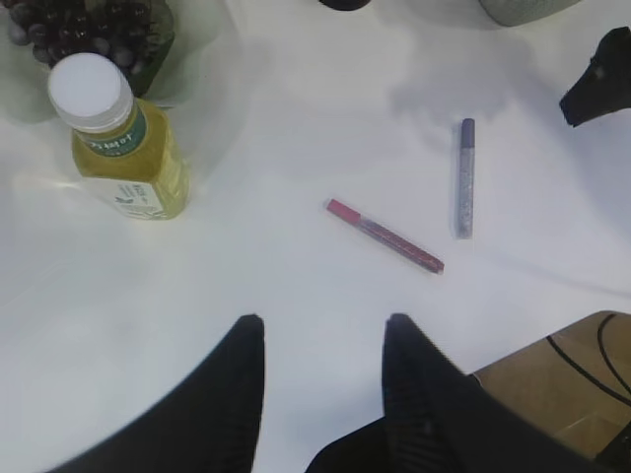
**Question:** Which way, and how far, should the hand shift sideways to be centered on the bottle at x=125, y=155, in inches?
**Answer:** 5 in to the left

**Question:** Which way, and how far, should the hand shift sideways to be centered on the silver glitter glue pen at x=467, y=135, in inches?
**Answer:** 6 in to the right

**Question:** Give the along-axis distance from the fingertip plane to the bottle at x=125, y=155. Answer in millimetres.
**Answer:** 207 mm

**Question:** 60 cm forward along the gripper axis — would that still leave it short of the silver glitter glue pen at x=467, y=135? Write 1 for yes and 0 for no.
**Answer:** 0

